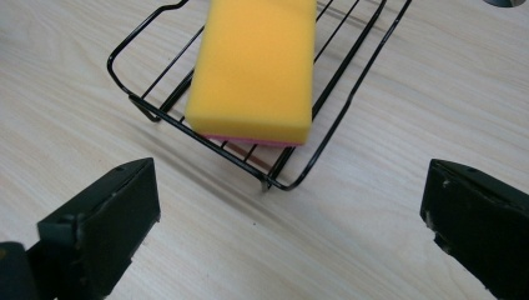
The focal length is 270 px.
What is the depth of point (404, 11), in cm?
25.1
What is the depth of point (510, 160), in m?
0.200
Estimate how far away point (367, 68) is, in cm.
23.0
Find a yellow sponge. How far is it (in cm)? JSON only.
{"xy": [250, 94], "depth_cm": 15.1}
